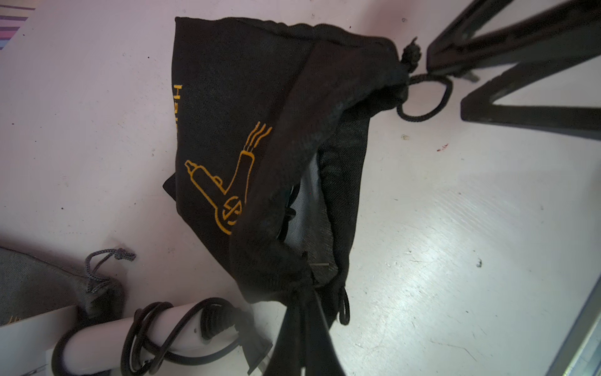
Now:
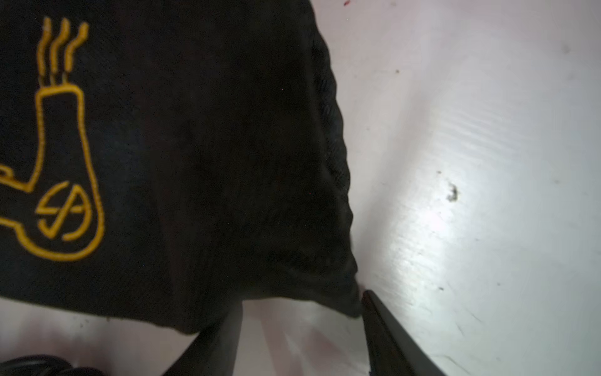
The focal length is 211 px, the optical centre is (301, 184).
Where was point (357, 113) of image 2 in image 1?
[436, 208]
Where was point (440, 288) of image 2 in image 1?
[466, 311]
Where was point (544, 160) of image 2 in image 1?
[526, 258]
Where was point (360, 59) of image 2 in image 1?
[441, 181]
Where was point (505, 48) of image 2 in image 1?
[514, 198]
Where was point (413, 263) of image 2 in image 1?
[454, 295]
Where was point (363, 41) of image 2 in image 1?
[444, 172]
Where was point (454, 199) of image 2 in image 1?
[480, 266]
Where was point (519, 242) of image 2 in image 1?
[509, 296]
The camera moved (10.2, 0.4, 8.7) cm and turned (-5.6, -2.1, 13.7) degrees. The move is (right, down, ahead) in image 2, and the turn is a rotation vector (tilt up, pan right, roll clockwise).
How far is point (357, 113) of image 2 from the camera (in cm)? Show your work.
Same point in image 1: (436, 208)
Lens distortion: small
With the camera's turn undone = (436, 208) rotated by (5.6, 2.1, -13.7) degrees = (447, 153)
Shift in x = 447 - 357 = 90 px
Pixels from centre = 447 - 301 = 146 px
Depth = (focal length * move right - pixels from centre * move ahead) / shift = (211 * 10.2 - 146 * 8.7) / 90 = (2152.2 - 1270.2) / 90 = 882 / 90 = 9.8 cm
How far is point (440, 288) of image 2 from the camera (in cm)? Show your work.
Same point in image 1: (466, 311)
Lens distortion: small, but non-square pixels can throw off triangulation
Estimated depth ~ 9.3 cm
